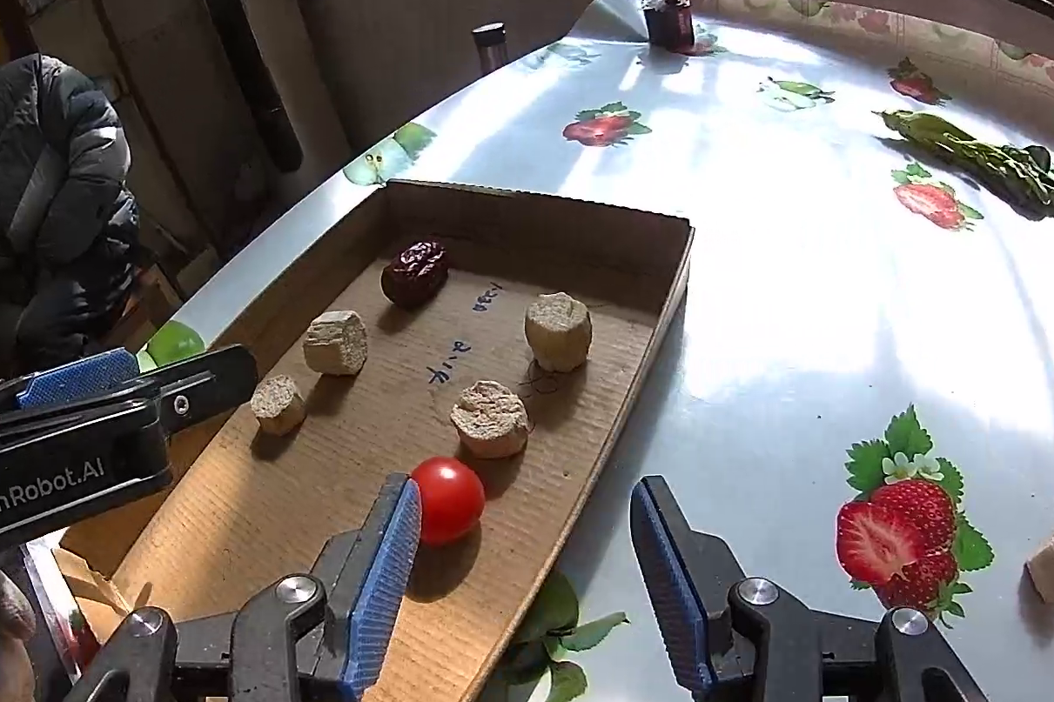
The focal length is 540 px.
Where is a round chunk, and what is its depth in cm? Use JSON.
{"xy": [488, 416], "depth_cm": 20.4}
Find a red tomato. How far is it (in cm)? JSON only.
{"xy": [450, 491], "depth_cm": 17.7}
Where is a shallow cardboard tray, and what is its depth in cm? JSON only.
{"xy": [251, 514], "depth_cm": 21.2}
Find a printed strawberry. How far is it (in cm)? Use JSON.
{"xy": [876, 542], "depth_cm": 15.6}
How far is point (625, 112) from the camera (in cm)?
42.1
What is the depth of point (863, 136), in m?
0.345
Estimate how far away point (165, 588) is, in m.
0.190
